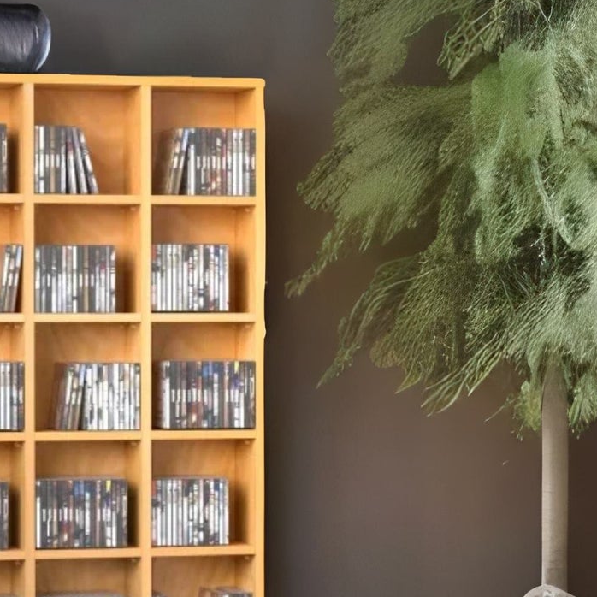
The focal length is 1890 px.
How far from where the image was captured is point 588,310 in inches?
179

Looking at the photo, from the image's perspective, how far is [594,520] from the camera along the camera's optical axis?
212 inches

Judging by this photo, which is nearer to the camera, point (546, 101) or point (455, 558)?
point (546, 101)

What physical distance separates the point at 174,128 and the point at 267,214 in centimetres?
37

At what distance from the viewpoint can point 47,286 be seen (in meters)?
4.87

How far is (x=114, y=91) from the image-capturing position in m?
5.09

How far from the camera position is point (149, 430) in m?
4.90

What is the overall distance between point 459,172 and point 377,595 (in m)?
1.32

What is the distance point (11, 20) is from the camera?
4.87 m

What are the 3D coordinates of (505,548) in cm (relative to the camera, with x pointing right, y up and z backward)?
(59, -71, -534)

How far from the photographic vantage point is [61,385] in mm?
4902

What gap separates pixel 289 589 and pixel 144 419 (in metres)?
0.69

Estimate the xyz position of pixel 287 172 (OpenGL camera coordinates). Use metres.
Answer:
(-0.03, 0.35, -5.23)

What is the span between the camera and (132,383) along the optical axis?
492 cm

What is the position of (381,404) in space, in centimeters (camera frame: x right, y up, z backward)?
(23, -30, -528)

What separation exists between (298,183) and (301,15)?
463mm

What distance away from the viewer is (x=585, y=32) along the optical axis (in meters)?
4.57

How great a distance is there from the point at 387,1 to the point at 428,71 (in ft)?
1.88

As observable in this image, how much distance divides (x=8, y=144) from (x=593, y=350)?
161 centimetres
